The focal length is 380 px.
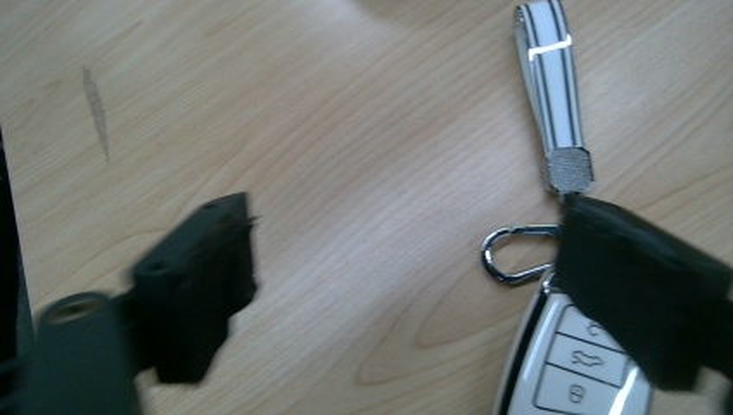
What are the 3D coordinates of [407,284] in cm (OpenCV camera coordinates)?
(1.7, 3.2, 15.6)

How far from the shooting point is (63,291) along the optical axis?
7.93 inches

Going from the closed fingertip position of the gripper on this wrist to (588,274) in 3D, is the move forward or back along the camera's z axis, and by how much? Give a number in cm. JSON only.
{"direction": "back", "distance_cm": 3.1}

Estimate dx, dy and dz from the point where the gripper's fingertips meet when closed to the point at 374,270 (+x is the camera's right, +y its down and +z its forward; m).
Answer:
(-0.006, 0.020, 0.048)

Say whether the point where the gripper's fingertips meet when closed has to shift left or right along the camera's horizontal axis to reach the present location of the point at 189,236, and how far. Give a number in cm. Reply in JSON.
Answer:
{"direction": "left", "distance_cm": 4.5}

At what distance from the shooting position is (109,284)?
0.641 ft

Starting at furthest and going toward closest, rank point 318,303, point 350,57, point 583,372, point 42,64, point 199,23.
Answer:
point 42,64 → point 199,23 → point 350,57 → point 318,303 → point 583,372

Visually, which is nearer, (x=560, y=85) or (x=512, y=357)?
(x=512, y=357)

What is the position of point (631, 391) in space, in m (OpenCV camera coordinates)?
(0.083, 0.058, 0.117)

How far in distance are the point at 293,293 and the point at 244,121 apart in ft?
0.329

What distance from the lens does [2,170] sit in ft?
0.816

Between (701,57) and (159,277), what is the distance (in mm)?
210

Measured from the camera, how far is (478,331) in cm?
14.4

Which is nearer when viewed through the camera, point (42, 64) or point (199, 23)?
point (199, 23)

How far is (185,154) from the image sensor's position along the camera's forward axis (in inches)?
8.30

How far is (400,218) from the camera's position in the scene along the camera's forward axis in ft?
0.544

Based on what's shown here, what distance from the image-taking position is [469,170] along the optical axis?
16.5 cm

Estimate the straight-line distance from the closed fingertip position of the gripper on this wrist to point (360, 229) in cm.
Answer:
5.7

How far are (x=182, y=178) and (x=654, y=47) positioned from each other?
0.776 ft

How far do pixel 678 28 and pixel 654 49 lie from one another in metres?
0.014

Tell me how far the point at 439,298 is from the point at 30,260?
233 millimetres

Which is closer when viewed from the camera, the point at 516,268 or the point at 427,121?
the point at 516,268

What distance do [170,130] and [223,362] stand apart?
0.137m

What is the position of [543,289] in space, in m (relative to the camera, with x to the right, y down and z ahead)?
(0.064, 0.029, 0.135)

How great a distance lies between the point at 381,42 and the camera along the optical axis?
200 mm

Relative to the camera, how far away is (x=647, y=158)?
148mm

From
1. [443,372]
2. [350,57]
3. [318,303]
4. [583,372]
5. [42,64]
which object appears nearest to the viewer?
[583,372]
